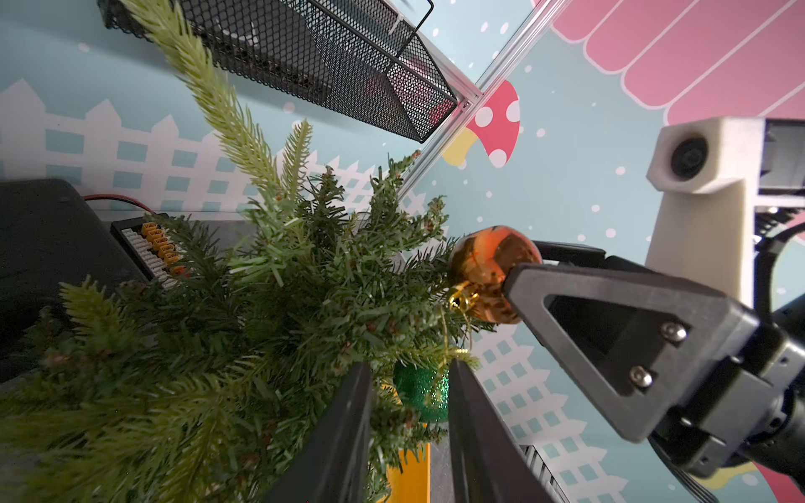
To grasp the tree, the jaws have to slide left.
In this image, the depth of the tree is roughly 5 in.
